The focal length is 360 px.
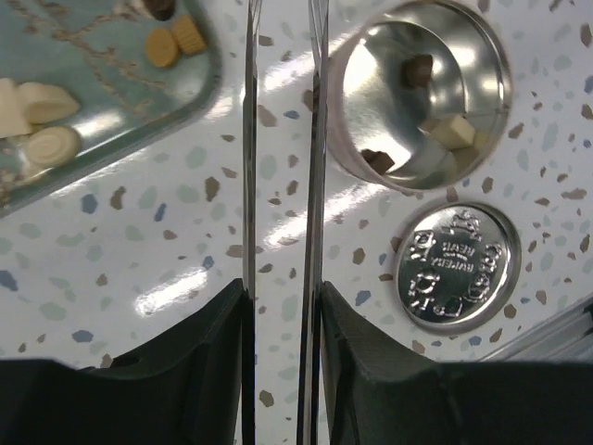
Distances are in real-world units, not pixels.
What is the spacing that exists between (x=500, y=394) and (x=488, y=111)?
1.005 feet

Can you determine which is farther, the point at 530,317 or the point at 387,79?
the point at 530,317

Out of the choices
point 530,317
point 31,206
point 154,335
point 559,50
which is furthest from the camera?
point 530,317

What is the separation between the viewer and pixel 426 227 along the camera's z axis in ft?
1.13

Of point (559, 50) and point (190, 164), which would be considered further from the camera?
point (559, 50)

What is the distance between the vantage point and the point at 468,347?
1.274 feet

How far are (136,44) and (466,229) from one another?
0.33m

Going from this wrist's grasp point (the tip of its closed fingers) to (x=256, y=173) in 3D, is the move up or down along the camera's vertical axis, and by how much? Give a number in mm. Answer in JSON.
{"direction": "up", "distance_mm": 68}

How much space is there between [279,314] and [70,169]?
0.21m

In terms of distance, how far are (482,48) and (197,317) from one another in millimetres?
285

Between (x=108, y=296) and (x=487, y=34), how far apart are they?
35.8 centimetres

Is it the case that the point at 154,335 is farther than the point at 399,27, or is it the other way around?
the point at 154,335

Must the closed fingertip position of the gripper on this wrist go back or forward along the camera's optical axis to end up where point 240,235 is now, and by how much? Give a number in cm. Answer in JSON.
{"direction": "forward", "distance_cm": 16.4}

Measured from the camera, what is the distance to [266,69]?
0.944 feet

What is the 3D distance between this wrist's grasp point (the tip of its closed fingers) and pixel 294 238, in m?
0.17

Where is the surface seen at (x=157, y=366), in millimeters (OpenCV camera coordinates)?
(-27, 26, 66)

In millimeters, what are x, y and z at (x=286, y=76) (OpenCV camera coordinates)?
(-13, -121, 292)

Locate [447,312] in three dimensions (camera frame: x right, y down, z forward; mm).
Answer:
(150, 90, 370)

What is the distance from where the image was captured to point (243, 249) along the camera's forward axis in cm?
31.5

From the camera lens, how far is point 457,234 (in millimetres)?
354

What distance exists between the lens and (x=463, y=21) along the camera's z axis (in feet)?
0.85

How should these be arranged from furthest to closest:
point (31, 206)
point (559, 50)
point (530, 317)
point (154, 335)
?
point (530, 317) → point (559, 50) → point (154, 335) → point (31, 206)

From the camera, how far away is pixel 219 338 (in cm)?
8.8

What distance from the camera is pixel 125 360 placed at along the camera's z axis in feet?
0.23

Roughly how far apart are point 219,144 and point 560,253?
1.220 ft

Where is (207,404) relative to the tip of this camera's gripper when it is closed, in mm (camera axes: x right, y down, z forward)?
(-12, 14, -72)

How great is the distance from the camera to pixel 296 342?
1.133ft
